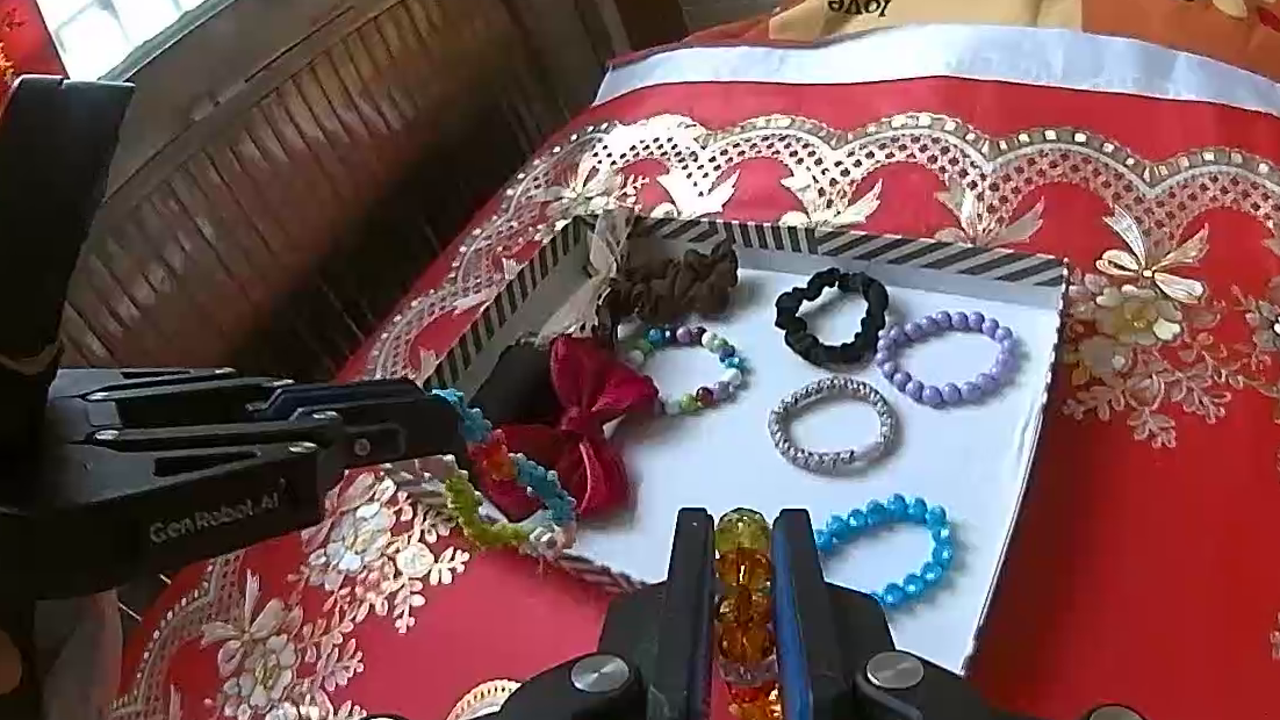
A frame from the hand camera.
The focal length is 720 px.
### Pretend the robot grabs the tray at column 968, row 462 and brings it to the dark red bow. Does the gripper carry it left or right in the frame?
left

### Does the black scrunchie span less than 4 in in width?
yes

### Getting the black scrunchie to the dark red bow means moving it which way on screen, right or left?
left

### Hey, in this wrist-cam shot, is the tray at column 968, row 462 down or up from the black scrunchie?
down

